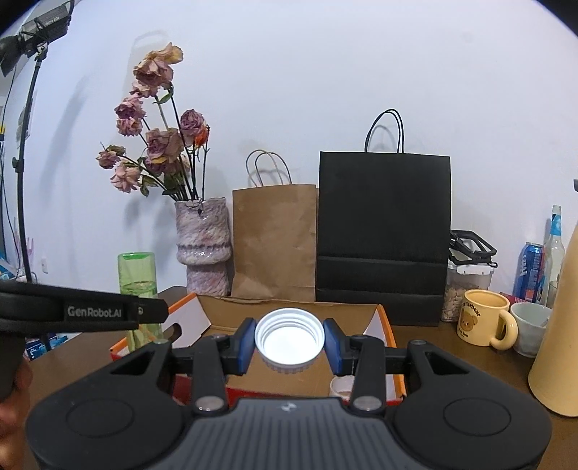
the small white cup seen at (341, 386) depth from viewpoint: 29.7 centimeters
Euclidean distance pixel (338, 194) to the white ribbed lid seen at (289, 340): 39.8 centimeters
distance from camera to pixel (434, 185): 42.5 centimeters
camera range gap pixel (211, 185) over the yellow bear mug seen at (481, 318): 30.1 centimeters
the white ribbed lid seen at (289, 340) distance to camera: 13.7 centimeters
